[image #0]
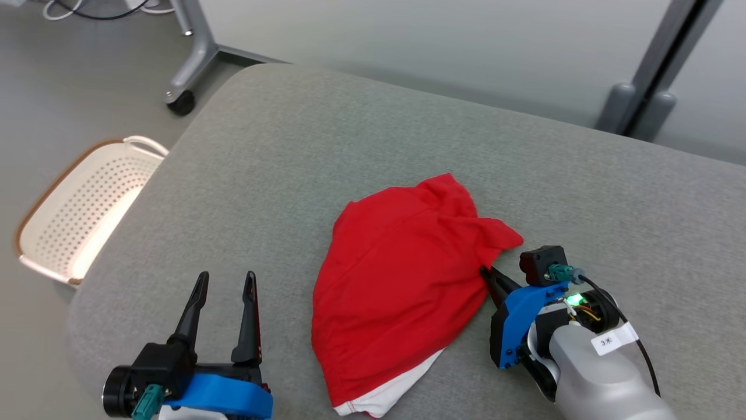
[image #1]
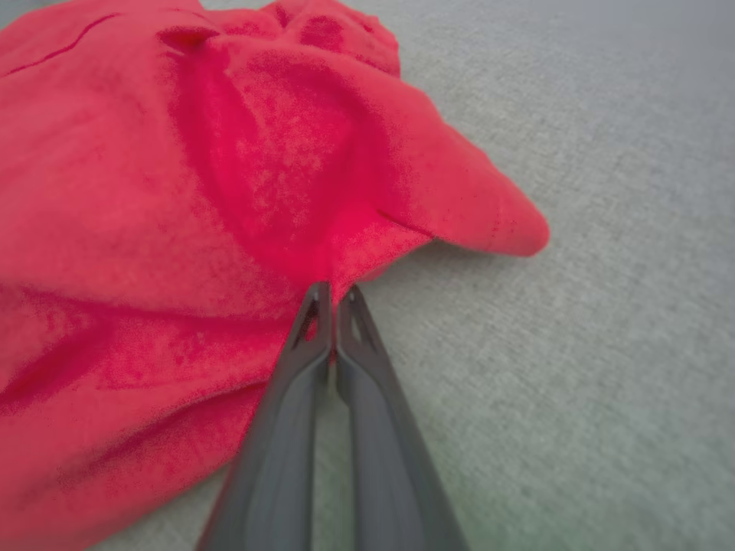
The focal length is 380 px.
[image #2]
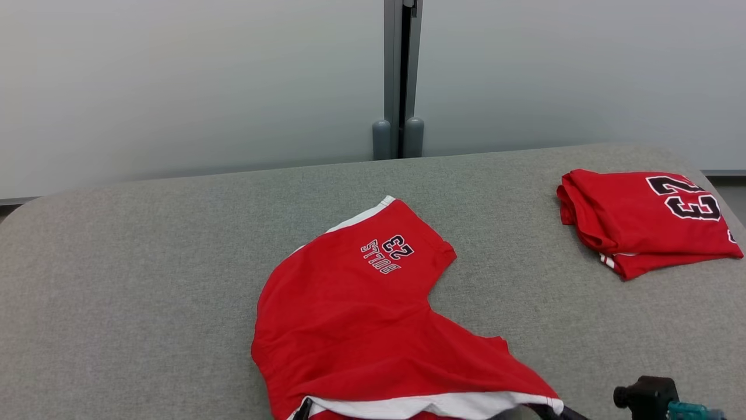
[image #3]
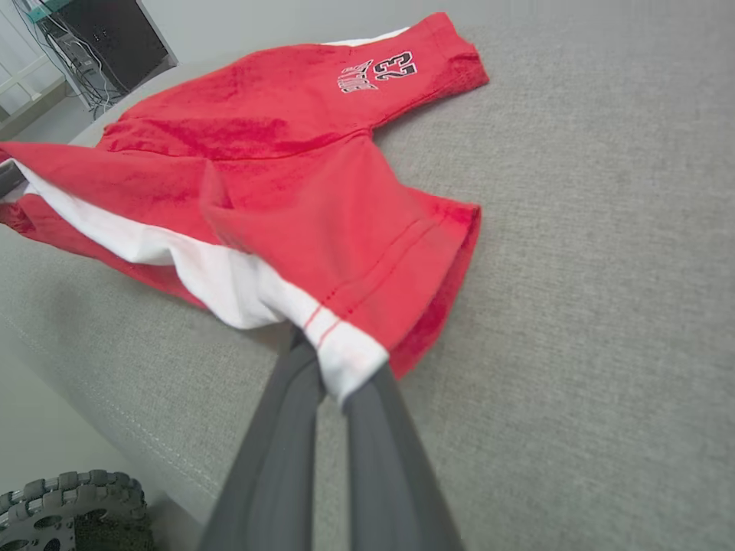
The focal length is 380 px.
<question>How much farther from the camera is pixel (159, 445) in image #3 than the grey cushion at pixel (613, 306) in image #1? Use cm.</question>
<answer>6.0 cm.</answer>
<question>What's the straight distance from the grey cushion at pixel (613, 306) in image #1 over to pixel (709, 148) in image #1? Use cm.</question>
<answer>Approximately 9.9 cm.</answer>
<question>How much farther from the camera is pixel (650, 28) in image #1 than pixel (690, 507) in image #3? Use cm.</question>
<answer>9.9 cm.</answer>
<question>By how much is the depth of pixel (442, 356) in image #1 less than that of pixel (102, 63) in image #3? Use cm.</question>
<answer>193.5 cm.</answer>
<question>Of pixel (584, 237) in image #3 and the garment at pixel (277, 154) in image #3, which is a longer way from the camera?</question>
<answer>The garment at pixel (277, 154) in image #3.</answer>
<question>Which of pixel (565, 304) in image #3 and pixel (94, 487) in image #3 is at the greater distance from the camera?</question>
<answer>Pixel (94, 487) in image #3.</answer>
